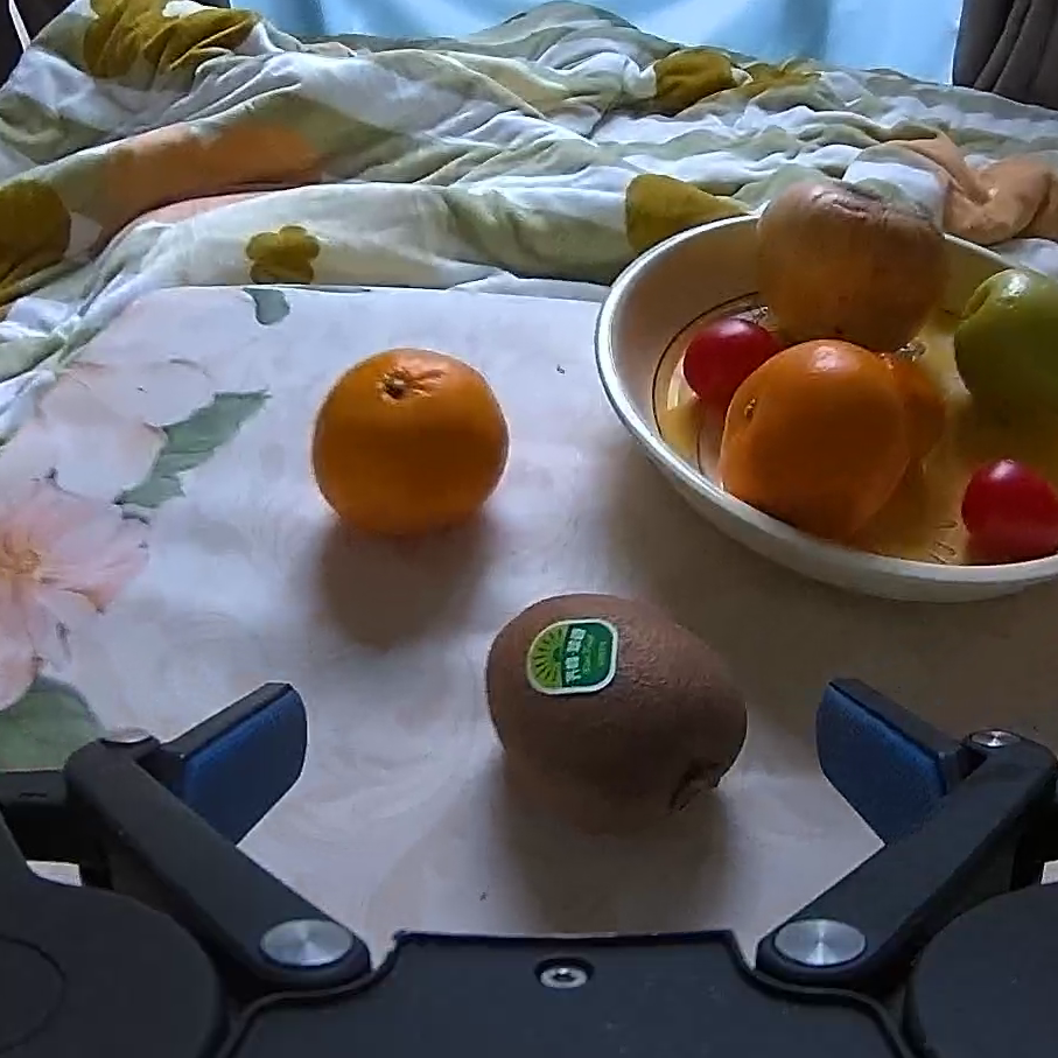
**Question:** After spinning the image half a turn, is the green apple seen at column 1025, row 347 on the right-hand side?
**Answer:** no

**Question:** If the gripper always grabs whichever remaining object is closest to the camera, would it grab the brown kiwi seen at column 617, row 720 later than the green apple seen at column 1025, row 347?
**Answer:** no

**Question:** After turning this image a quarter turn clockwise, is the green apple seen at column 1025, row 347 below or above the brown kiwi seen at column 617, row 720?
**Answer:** below

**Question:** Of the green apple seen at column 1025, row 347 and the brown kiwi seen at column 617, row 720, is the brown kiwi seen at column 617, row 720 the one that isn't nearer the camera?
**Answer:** no

